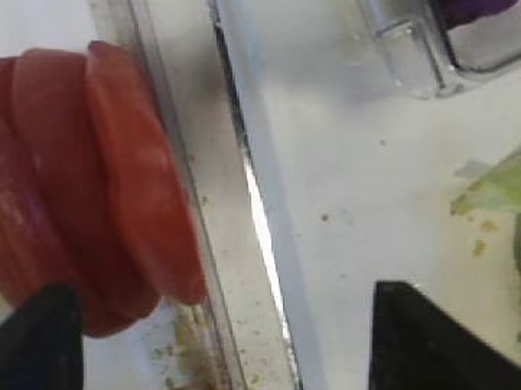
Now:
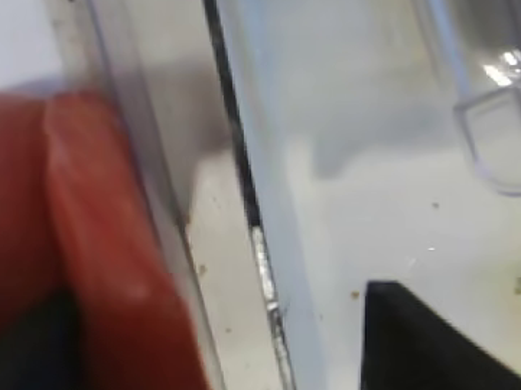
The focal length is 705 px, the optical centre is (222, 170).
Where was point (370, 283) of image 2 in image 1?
on the gripper
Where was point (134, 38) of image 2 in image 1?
[151, 16]
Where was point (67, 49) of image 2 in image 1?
[100, 25]
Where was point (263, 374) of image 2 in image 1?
[255, 289]
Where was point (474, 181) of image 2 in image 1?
[411, 122]
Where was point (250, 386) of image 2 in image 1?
[245, 300]
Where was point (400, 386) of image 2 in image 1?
on the gripper
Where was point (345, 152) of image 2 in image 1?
[311, 101]
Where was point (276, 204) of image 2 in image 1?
[260, 143]
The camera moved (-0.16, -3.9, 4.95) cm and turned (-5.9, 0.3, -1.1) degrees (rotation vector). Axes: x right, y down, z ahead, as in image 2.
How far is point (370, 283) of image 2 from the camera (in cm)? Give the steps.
Match in image 1: it moves with the camera, so can't triangulate
Estimated depth ≈ 12.1 cm
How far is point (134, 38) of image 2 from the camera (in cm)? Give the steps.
Match in image 1: (151, 16)
Lens distortion: small
Without the rotation = (151, 16) rotated by (5.9, -0.3, 1.1) degrees = (149, -64)
Shift in y = -64 - 38 = -102 px
Pixels from centre = -64 - 170 = -234 px
Depth = (focal length · move down - pixels from centre · move ahead) / shift = (705 · (-3.9) - (-234) · 4.95) / (-102) = (-2749.5 - (-1158.3)) / (-102) = -1591.2 / (-102) = 15.6 cm
